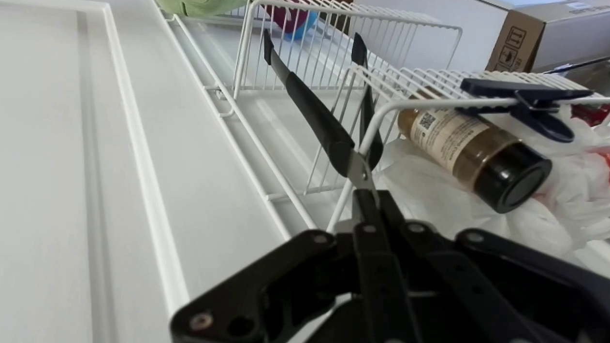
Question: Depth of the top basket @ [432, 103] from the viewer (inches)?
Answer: 7.6 inches

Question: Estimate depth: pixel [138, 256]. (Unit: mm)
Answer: 223 millimetres

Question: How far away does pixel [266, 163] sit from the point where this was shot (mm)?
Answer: 322 millimetres

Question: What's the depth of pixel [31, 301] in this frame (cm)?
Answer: 18.7 centimetres

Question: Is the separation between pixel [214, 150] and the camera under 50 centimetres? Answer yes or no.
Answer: Yes

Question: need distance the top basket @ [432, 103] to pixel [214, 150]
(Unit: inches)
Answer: 7.8 inches

